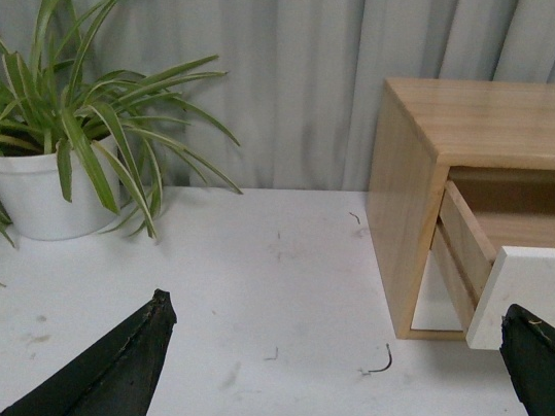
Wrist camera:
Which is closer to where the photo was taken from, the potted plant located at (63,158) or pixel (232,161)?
potted plant located at (63,158)
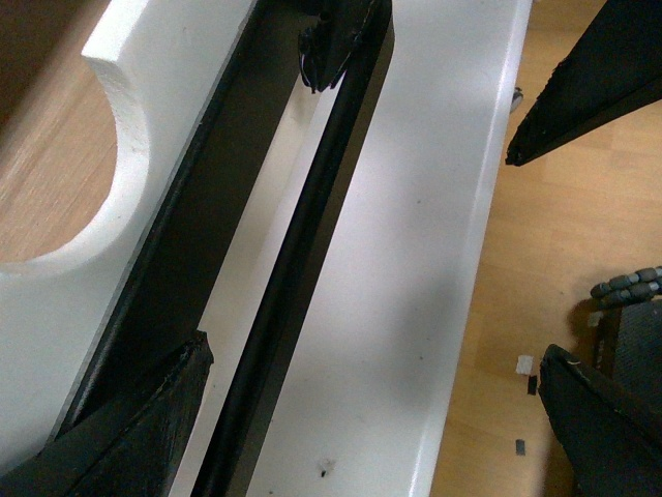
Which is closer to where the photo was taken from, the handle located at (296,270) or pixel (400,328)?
handle located at (296,270)
